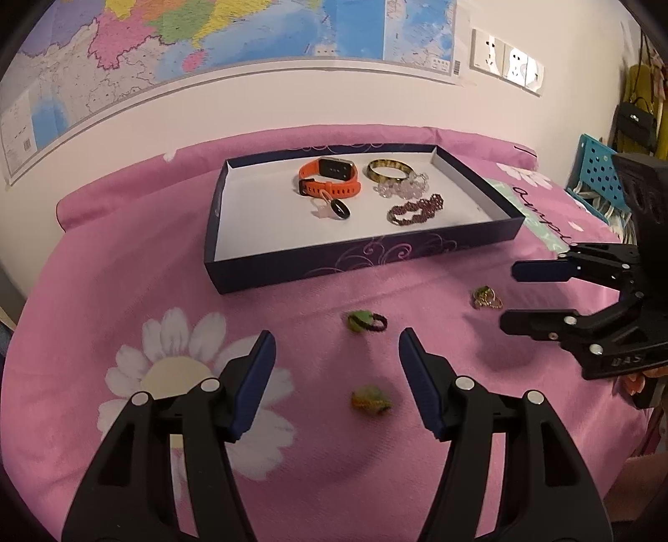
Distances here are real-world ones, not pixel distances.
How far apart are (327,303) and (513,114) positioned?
0.584 meters

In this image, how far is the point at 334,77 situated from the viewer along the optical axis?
299 mm

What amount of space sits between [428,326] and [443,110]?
40.7 cm

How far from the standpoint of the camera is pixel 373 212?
24.5cm

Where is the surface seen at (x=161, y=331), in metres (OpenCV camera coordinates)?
(-0.122, 0.044, 0.145)

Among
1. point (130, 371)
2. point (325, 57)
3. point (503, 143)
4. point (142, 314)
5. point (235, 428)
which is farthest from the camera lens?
point (503, 143)

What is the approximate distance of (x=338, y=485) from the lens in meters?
0.091

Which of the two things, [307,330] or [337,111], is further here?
[337,111]

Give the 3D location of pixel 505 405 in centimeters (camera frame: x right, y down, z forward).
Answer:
(5.9, 4.7, 6.6)

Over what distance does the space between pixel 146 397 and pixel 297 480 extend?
3.18 inches

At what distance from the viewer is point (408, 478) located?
0.093 meters

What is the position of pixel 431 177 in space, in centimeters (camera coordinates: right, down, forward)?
(12.5, -12.1, 30.9)

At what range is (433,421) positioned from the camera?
68 mm

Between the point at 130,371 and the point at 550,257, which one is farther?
the point at 550,257

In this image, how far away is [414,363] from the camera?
94 millimetres

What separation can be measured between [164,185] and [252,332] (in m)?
0.301

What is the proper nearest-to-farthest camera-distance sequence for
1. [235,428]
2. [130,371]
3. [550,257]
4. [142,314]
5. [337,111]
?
[235,428], [130,371], [142,314], [550,257], [337,111]

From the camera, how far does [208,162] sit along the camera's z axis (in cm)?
31.3

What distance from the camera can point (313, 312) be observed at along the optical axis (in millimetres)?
166

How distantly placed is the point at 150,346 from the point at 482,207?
0.356 metres

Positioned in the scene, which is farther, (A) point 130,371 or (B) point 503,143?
(B) point 503,143

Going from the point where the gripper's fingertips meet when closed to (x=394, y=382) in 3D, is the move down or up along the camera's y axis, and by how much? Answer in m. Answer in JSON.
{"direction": "down", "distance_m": 0.030}

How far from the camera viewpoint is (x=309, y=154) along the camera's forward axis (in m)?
0.297

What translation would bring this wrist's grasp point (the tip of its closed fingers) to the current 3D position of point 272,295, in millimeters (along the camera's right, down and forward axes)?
(-44, -16, 44)

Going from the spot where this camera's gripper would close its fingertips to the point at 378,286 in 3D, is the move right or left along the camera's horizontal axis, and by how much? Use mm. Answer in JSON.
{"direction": "right", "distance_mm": 30}

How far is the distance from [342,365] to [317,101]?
0.354 metres

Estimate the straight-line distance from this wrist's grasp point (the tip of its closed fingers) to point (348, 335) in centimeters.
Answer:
2.6
